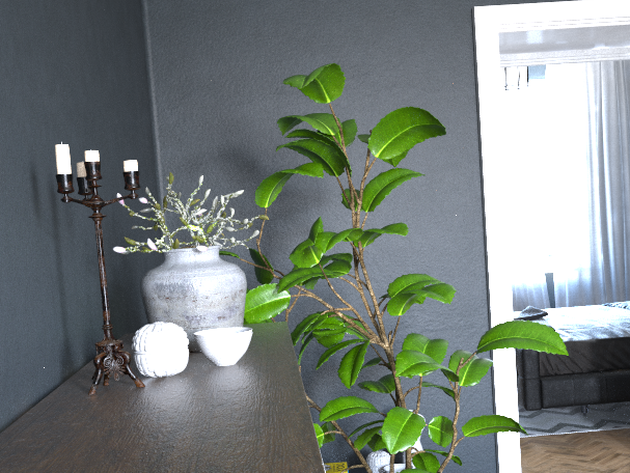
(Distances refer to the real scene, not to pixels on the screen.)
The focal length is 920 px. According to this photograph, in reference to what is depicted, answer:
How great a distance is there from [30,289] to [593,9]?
2999mm

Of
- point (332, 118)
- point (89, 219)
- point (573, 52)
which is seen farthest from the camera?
point (573, 52)

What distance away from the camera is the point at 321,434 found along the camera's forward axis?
2871 mm

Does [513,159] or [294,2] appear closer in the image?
[294,2]

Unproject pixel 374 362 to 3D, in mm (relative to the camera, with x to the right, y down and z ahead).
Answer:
(193, 410, 2972)

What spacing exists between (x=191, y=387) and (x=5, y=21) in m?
0.72

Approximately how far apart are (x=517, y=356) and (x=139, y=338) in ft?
14.6

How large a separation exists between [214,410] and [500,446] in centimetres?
279

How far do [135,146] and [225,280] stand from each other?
1.36m

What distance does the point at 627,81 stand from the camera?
8.63m

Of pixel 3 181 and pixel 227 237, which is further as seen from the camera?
pixel 227 237

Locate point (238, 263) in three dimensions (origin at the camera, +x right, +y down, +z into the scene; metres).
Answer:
(-0.32, 0.12, 3.88)

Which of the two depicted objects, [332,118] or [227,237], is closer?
[332,118]

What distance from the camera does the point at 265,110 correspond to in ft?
12.7

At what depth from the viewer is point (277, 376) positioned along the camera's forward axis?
1.65 meters

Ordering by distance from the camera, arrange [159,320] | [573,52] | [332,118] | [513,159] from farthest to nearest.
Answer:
1. [513,159]
2. [573,52]
3. [332,118]
4. [159,320]

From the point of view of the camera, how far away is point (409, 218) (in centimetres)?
392

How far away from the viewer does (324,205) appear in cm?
390

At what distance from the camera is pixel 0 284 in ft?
4.80

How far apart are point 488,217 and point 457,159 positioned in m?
0.28

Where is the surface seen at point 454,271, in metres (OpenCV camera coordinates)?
(0.59, 0.15, 3.93)

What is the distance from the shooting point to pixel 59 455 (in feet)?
3.79

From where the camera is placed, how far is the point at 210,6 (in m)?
3.86
